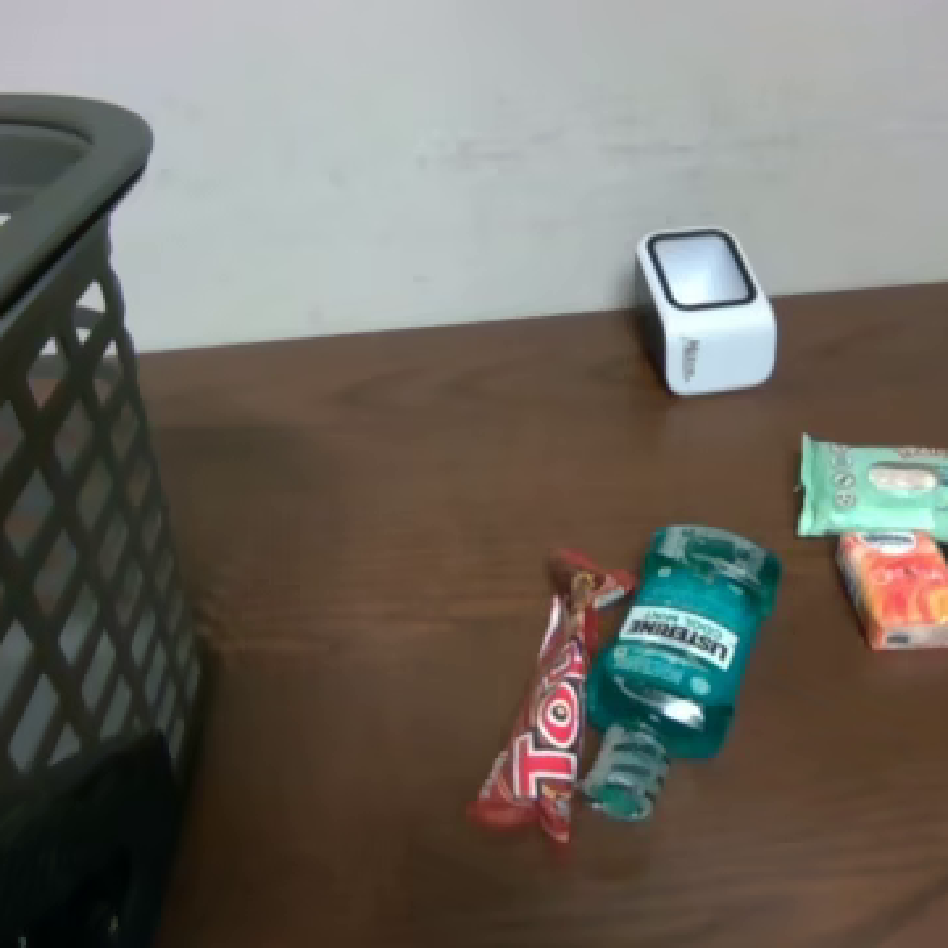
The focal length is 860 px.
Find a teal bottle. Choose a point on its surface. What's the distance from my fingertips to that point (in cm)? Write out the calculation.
Where the fingertips would meet: pixel (580, 778), depth ≈ 9.5 cm
Teal bottle: pixel (667, 675), depth ≈ 40.4 cm
Ahead = object depth - fingertip depth = 40.4 - 9.5 = 30.9 cm
Right of the fingertips ≈ 3.8 cm
Down from the fingertips ≈ 6.1 cm
Straight-line distance = √(ahead² + right² + down²) = √(30.9² + 3.8² + 6.1²) = 31.7 cm
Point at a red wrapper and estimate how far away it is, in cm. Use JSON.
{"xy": [520, 799], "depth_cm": 37.7}
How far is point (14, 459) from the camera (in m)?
0.227
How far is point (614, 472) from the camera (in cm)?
58.5
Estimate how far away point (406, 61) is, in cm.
61.3
